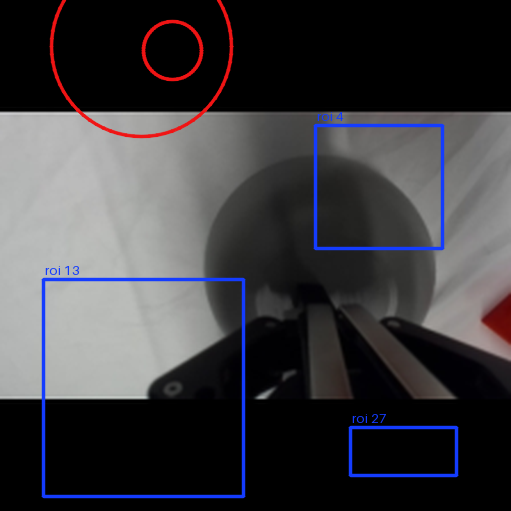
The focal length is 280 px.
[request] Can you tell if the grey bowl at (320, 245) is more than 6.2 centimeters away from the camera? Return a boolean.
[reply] True
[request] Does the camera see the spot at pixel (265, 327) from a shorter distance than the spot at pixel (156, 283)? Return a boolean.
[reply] True
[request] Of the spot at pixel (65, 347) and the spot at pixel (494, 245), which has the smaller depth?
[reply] spot at pixel (494, 245)
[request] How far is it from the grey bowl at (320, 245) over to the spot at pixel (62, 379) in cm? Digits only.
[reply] 27.7
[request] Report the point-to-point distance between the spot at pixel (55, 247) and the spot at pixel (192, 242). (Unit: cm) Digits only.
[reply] 11.6
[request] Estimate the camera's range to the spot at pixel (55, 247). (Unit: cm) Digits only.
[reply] 23.1
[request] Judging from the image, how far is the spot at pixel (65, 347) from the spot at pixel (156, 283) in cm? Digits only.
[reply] 11.2
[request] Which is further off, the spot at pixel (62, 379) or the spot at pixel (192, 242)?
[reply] spot at pixel (62, 379)
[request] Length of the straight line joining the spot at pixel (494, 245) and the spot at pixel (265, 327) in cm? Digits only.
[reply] 21.7
